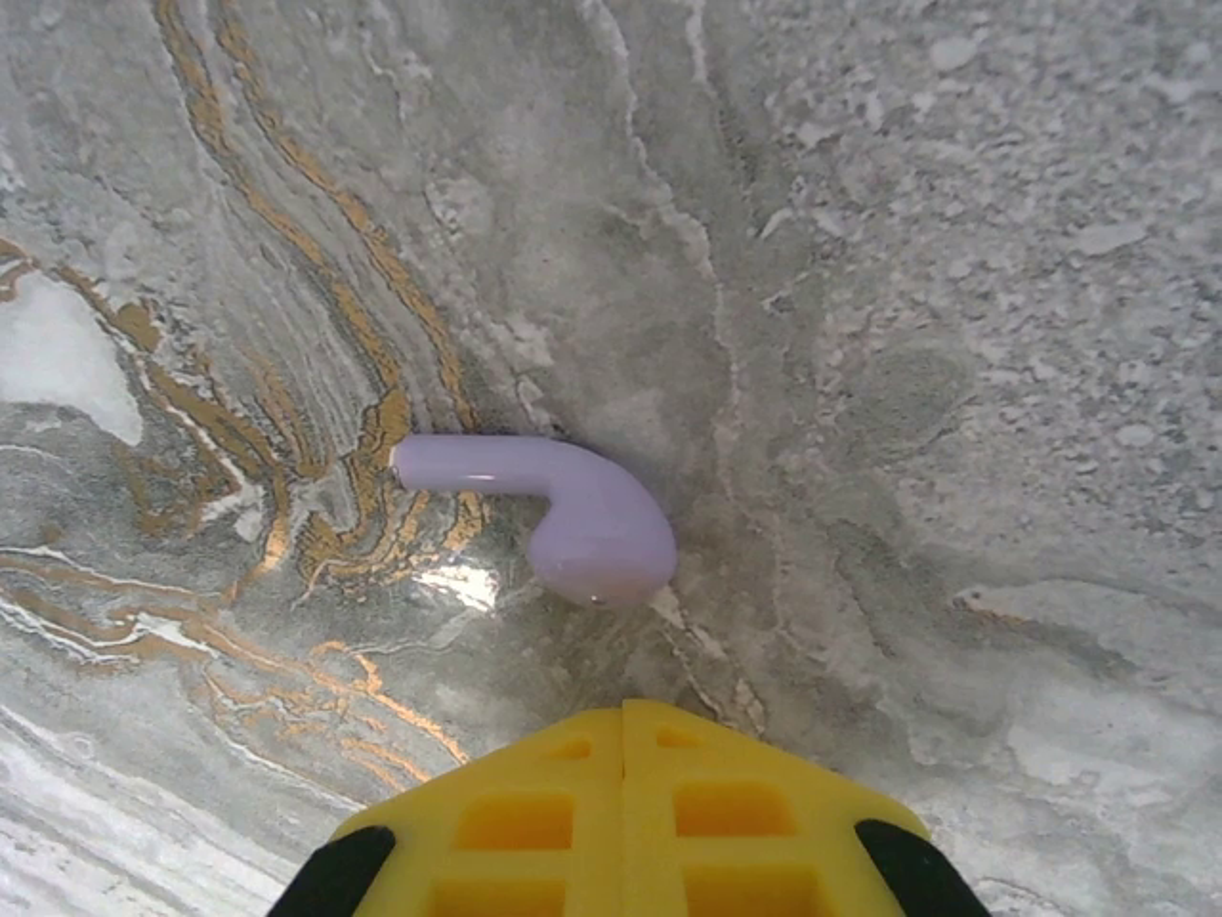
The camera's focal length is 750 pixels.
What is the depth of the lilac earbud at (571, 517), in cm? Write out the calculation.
Real span ≈ 2.8 cm
Opposite edges: (454, 436), (665, 583)
Apparent span = sqrt((665 - 454)^2 + (583 - 436)^2) = 257 px
Distance from the camera = focal length * real span / apparent span = 750 * 2.8 / 257 = 8.2 cm
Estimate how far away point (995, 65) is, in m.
0.067
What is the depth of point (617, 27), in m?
0.070
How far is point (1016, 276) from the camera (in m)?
0.073
